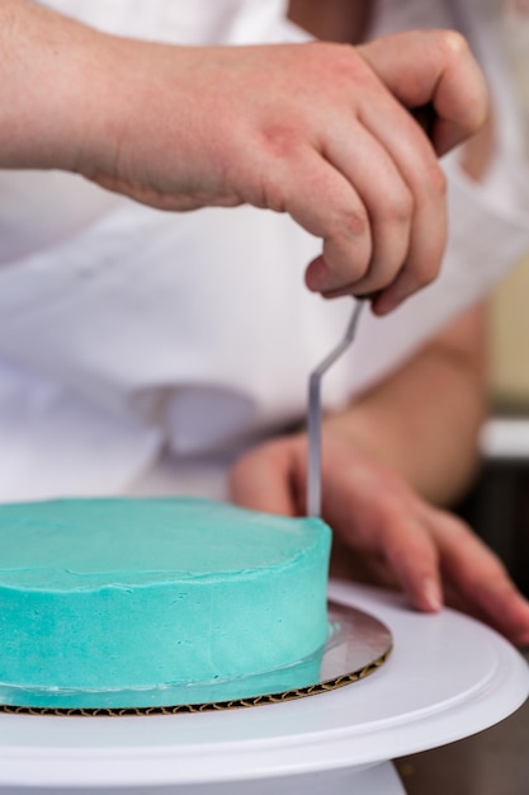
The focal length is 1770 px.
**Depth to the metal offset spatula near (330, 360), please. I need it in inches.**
19.2 inches

